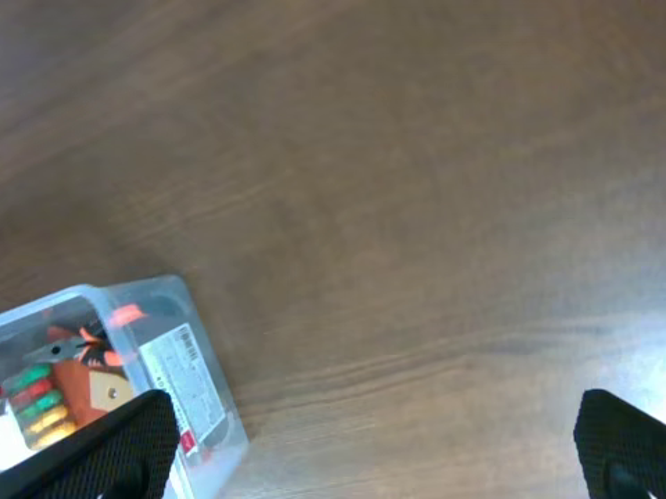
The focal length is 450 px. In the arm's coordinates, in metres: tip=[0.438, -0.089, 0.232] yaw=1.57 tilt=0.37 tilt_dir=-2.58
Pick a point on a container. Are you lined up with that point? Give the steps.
Container: at (144, 313)
Where the gripper would land: (439, 260)
Error right in the picture ~ -0.193 m
Error up in the picture ~ -0.036 m
Picture right, in the arm's axes = (cos(yaw), sin(yaw)) = (cos(1.57), sin(1.57)) = (0.001, 1.000)
Picture up, in the arm's axes = (-sin(yaw), cos(yaw)) = (-1.000, 0.001)
Move = error right * picture right + error up * picture up = -0.193 * (0.001, 1.000) + (-0.036) * (-1.000, 0.001) = (0.036, -0.193) m
Goal = tip + move = (0.438, -0.089) + (0.036, -0.193) = (0.474, -0.282) m
Distance to move = sqrt(0.036**2 + (-0.193)**2) = 0.196 m
Lined up (within 0.02 m)? 0.196 >= 0.02, so no
